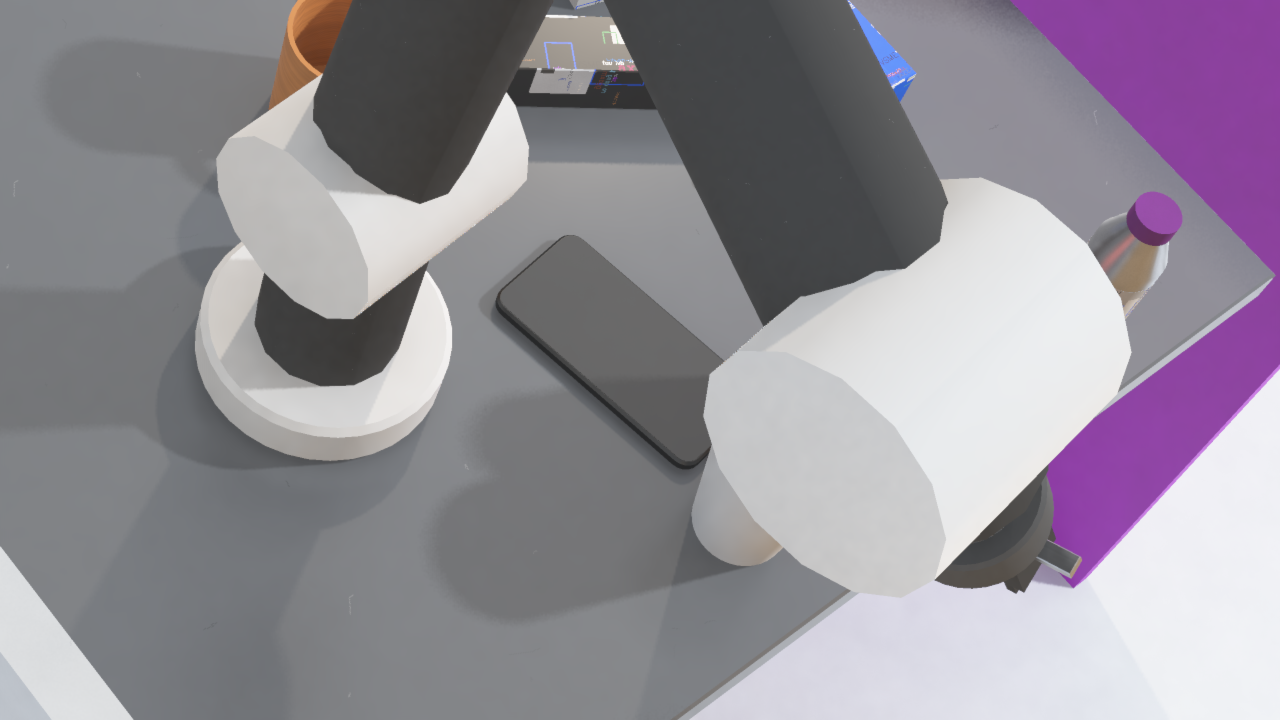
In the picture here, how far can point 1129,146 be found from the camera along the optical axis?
170.1 cm

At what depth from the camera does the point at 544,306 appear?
4.951 ft

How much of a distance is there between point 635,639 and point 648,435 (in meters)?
0.127

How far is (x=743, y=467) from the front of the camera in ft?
3.093

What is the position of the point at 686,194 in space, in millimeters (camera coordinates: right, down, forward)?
(29, -103, 1588)

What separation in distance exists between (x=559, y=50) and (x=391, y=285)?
331mm

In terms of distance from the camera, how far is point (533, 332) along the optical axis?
1.498 metres

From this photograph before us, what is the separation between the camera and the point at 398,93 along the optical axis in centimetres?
117.7

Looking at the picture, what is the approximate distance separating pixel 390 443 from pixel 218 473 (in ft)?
0.319

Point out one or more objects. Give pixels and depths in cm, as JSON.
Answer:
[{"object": "phone", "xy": [616, 345], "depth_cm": 150.8}]

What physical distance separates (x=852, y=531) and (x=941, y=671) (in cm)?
146.2

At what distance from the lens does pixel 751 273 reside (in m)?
0.940

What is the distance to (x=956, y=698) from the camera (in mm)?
2339

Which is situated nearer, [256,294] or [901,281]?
[901,281]

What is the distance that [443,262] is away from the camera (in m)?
1.517

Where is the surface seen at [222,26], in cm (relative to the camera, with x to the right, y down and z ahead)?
(-25.5, -20.4, 156.3)

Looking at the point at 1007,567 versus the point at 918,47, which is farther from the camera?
the point at 918,47

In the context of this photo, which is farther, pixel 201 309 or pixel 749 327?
pixel 749 327
